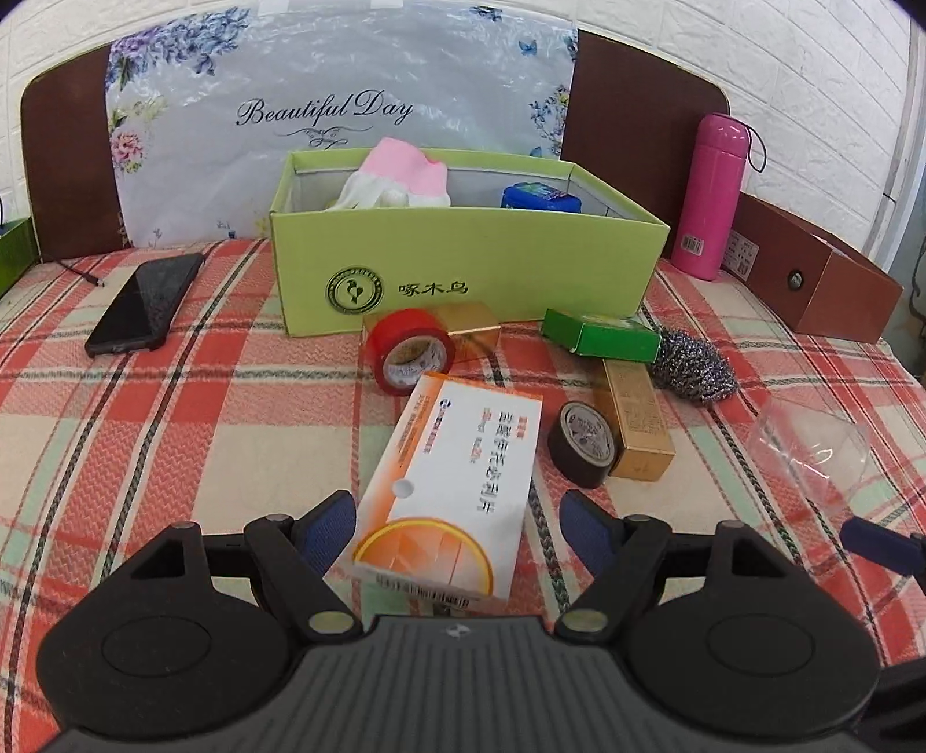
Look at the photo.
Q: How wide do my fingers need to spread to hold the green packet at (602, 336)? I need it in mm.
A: Approximately 24 millimetres
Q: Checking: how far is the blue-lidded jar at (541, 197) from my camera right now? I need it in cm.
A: Approximately 32.6 centimetres
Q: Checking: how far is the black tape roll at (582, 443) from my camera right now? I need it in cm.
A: Approximately 20.5 centimetres
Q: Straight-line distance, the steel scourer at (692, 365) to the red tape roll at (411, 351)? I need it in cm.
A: Approximately 18.2 centimetres
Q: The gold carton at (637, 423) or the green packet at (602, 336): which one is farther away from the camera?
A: The green packet
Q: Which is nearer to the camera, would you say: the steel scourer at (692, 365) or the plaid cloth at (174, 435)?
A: The plaid cloth
